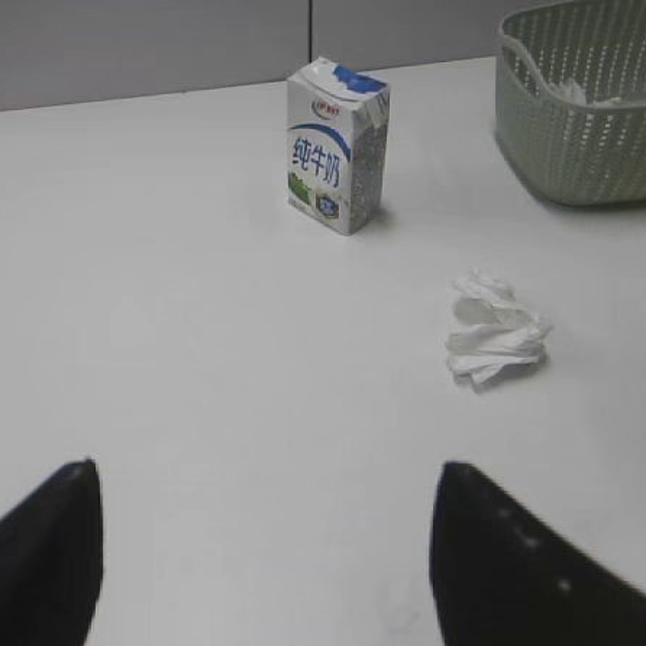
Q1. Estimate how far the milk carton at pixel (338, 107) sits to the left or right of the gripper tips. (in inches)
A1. 2.0 in right.

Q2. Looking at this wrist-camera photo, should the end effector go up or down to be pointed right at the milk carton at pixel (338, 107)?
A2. Up.

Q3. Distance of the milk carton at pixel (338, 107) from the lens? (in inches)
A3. About 17.6 in.

